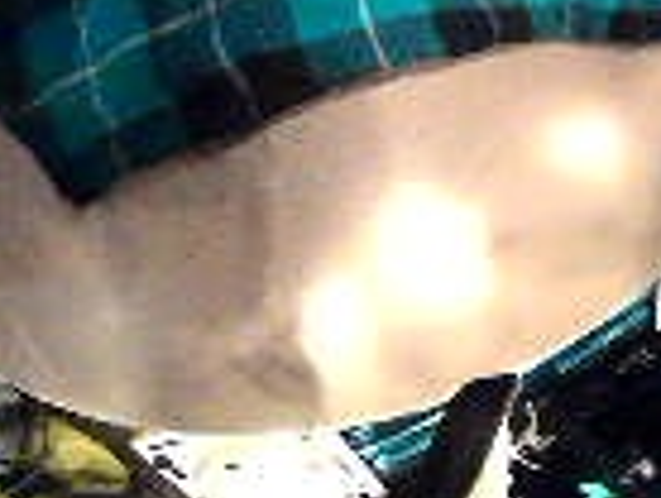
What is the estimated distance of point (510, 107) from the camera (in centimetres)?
12.5

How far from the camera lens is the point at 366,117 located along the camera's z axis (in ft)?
0.401

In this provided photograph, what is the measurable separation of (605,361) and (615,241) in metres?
0.226

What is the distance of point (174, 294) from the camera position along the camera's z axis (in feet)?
0.463

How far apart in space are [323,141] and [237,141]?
2.9 cm

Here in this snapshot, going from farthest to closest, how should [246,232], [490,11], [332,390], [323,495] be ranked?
[323,495], [332,390], [246,232], [490,11]

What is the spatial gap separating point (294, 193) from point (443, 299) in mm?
79

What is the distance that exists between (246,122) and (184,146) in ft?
0.065

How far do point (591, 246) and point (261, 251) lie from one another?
0.161m

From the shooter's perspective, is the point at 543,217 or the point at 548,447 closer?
the point at 543,217

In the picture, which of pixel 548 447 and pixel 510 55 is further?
pixel 548 447

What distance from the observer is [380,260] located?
145 mm

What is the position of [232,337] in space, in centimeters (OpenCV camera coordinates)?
(-4.0, 3.6, 15.1)

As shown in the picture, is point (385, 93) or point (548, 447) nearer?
point (385, 93)

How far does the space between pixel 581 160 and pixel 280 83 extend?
0.136 metres

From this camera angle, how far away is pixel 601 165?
0.139 m

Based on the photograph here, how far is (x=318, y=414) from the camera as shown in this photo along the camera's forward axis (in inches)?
6.82

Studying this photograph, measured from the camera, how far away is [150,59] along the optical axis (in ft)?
0.316

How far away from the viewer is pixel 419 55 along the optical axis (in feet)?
0.333

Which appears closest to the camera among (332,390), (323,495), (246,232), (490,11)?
(490,11)

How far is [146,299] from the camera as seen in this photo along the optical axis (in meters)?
0.141

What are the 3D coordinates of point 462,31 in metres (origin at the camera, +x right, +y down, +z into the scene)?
(0.039, -0.071, 0.099)

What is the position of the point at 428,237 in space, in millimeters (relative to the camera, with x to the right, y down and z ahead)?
(39, -4, 143)
